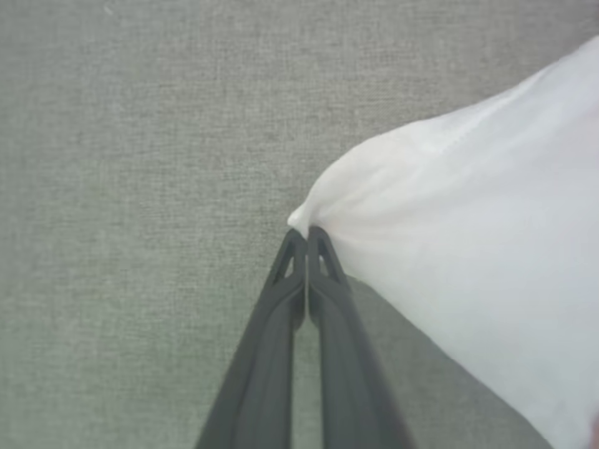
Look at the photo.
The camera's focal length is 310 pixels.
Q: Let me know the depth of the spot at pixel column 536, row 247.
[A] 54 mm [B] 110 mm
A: B
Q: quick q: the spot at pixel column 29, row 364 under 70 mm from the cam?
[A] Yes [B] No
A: B
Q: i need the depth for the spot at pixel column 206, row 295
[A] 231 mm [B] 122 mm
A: B
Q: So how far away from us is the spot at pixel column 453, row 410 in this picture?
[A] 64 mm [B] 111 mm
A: B
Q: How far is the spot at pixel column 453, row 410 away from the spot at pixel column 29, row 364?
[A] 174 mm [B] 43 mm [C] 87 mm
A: A
